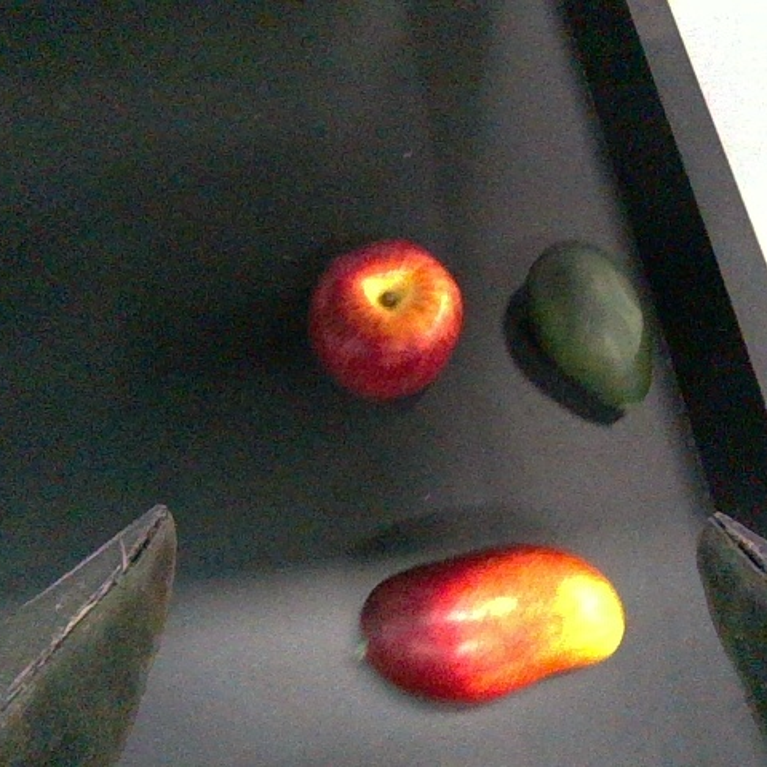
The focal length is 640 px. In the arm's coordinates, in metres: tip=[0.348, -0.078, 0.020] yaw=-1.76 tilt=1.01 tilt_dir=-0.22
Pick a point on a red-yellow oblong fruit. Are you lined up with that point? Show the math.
Red-yellow oblong fruit: at (494, 620)
Where the gripper would land if lowered vertically: (375, 656)
Offset right in the picture: about 0.051 m
Offset up in the picture: about 0.013 m
Picture right, in the arm's axes = (cos(yaw), sin(yaw)) = (cos(-1.76), sin(-1.76)) = (-0.188, -0.982)
Picture up, in the arm's axes = (-sin(yaw), cos(yaw)) = (0.982, -0.188)
Move = offset right * picture right + offset up * picture up = 0.051 * (-0.188, -0.982) + 0.013 * (0.982, -0.188) = (0.003, -0.053) m
Target = tip + move = (0.348, -0.078) + (0.003, -0.053) = (0.351, -0.131) m
Distance to move = sqrt(0.003^2 + (-0.053)^2) = 0.053 m
Lined up (within 0.02 m)? 0.053 >= 0.02, so no
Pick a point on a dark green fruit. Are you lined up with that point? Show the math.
Dark green fruit: at (590, 325)
Where the gripper would land if lowered vertically: (375, 656)
Offset right in the picture: about 0.109 m
Offset up in the picture: about 0.160 m
Picture right, in the arm's axes = (cos(yaw), sin(yaw)) = (cos(-1.76), sin(-1.76)) = (-0.188, -0.982)
Picture up, in the arm's axes = (-sin(yaw), cos(yaw)) = (0.982, -0.188)
Move = offset right * picture right + offset up * picture up = 0.109 * (-0.188, -0.982) + 0.160 * (0.982, -0.188) = (0.137, -0.137) m
Target = tip + move = (0.348, -0.078) + (0.137, -0.137) = (0.485, -0.215) m
Distance to move = sqrt(0.137^2 + (-0.137)^2) = 0.194 m
Lined up (within 0.02 m)? 0.194 >= 0.02, so no
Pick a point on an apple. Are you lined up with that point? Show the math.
Apple: at (384, 317)
Where the gripper would land if lowered vertically: (375, 656)
Offset right in the picture: about 0.000 m
Offset up in the picture: about 0.149 m
Picture right, in the arm's axes = (cos(yaw), sin(yaw)) = (cos(-1.76), sin(-1.76)) = (-0.188, -0.982)
Picture up, in the arm's axes = (-sin(yaw), cos(yaw)) = (0.982, -0.188)
Move = offset right * picture right + offset up * picture up = 0.000 * (-0.188, -0.982) + 0.149 * (0.982, -0.188) = (0.146, -0.028) m
Target = tip + move = (0.348, -0.078) + (0.146, -0.028) = (0.494, -0.106) m
Distance to move = sqrt(0.146^2 + (-0.028)^2) = 0.149 m
Lined up (within 0.02 m)? 0.149 >= 0.02, so no
